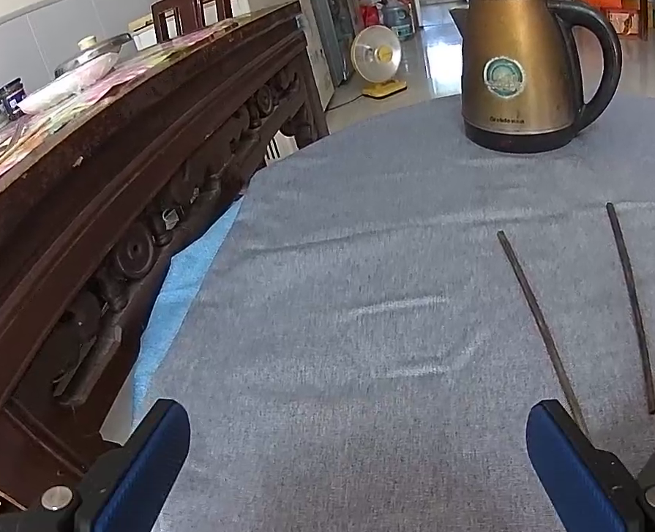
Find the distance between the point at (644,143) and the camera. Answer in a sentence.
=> In this image, the depth of the point at (644,143) is roughly 47.1 cm.
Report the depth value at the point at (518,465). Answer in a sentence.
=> The estimated depth of the point at (518,465) from the camera is 23.5 cm.
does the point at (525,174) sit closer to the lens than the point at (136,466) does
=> no
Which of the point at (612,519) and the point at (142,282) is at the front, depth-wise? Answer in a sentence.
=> From the camera's viewpoint, the closer of the point at (612,519) and the point at (142,282) is the point at (612,519).
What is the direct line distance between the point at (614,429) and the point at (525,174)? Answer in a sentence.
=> The point at (614,429) and the point at (525,174) are 32.3 cm apart.
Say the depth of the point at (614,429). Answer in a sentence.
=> Seen from the camera, the point at (614,429) lies at a depth of 22.9 cm.
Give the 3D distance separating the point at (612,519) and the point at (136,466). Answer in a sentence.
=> The vector from the point at (612,519) to the point at (136,466) has a length of 9.2 cm.
